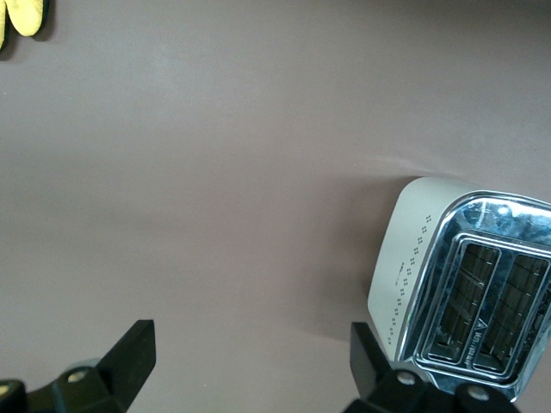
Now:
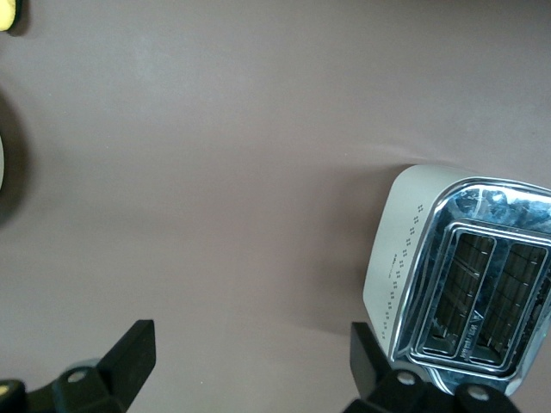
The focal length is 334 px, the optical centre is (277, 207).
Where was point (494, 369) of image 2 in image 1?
[496, 376]
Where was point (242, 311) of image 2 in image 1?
[248, 314]
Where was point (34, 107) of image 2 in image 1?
[54, 110]
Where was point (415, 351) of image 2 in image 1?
[420, 357]
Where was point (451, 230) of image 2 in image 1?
[458, 240]
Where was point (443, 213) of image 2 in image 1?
[451, 224]
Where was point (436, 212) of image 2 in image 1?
[444, 222]
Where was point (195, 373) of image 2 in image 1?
[200, 375]
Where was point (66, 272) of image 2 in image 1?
[76, 271]
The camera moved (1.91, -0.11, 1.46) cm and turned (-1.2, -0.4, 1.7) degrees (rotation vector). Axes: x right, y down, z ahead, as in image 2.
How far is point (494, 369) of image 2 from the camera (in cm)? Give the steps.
Match in image 1: (496, 376)
Lens distortion: small
Corrected for the turn = (496, 376) rotated by (1.2, 0.4, -1.7) degrees = (502, 362)
Shift in x = 502 − 494 = 8 px, too small to triangulate
Depth by eye ≈ 36.4 cm
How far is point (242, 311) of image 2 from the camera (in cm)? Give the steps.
Match in image 1: (248, 314)
Lens distortion: small
Corrected for the turn = (248, 314) rotated by (1.2, 0.4, -1.7) degrees = (254, 307)
Shift in x = 254 − 242 = 12 px
Pixels from centre = 254 − 277 = -23 px
Depth = (focal length × move right − pixels from centre × move ahead) / shift = (334 × 1.91 − (-23) × 1.46) / 12 = (637.94 − (-33.58)) / 12 = 671.52 / 12 = 56.0 cm
